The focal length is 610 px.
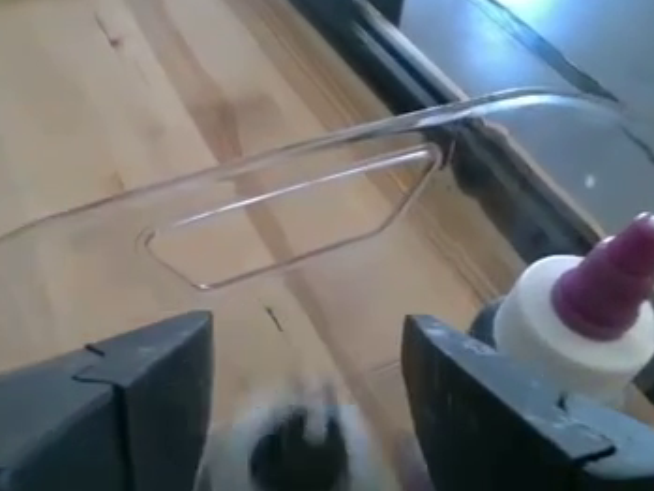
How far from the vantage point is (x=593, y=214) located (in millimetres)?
260

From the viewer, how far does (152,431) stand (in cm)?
6.8

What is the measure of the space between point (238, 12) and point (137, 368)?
329 mm

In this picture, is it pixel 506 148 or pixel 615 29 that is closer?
pixel 506 148

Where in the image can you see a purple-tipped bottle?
(593, 298)

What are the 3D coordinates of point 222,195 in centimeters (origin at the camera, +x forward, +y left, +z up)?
(26.4, 4.7, 2.2)

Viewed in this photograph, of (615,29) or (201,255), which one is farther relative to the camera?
(615,29)

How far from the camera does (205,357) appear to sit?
9.4 centimetres

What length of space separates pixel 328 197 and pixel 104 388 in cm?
21.2

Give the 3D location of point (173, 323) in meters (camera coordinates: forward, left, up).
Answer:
(0.098, 0.026, -0.013)

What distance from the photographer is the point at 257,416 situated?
0.20 meters

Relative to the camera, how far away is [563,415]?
0.07 metres

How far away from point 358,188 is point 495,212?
0.06 metres

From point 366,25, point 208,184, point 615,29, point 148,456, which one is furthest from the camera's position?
point 615,29

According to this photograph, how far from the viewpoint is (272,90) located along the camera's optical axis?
1.031 ft

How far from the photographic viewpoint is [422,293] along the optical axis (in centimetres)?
24.3

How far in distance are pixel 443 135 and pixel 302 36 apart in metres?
0.11

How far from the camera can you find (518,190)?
0.883ft
